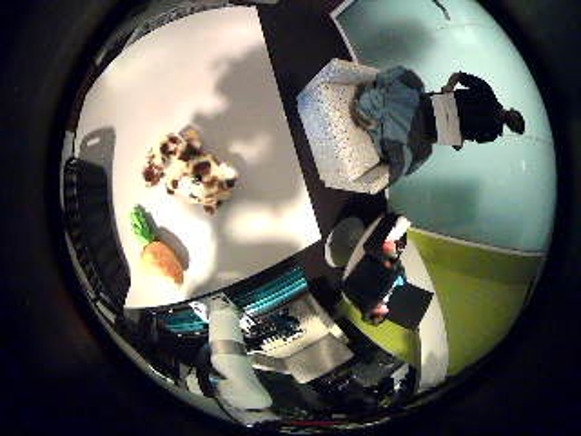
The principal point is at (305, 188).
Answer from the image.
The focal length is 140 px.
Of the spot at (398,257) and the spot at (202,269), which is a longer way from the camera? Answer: the spot at (398,257)
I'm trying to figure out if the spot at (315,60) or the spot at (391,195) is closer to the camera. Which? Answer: the spot at (315,60)
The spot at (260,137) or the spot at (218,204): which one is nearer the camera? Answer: the spot at (218,204)
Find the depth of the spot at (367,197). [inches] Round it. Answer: about 62 inches
